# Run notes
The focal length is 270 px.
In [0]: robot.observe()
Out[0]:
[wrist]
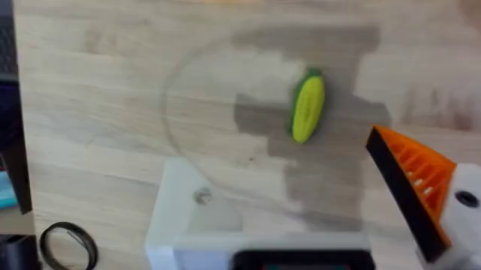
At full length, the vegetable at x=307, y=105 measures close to 4.0 inches.
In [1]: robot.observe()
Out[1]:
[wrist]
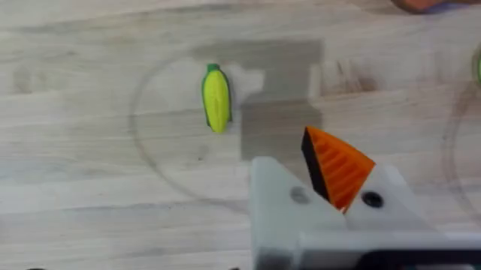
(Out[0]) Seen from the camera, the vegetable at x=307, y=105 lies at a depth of 12.7 inches.
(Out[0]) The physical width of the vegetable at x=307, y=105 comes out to 1.4 inches.
